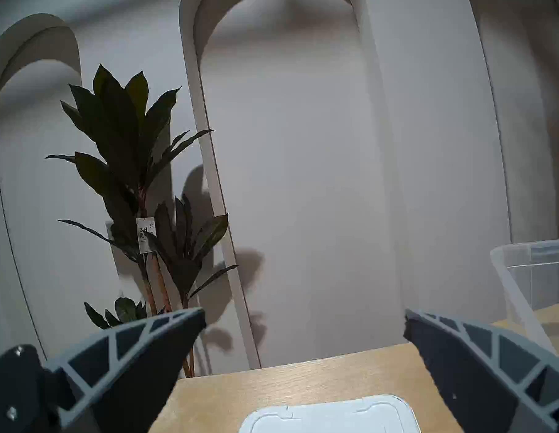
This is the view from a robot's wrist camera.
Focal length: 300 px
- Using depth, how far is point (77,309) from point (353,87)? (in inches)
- They're about 73.0 in apart.
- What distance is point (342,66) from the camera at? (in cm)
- 141.3 cm.
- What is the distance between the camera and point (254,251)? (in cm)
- Looks like 149.8 cm.
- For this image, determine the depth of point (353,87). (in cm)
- It's about 141.5 cm away.
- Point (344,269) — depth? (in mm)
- It's about 1472 mm away.
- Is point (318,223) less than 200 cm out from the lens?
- Yep
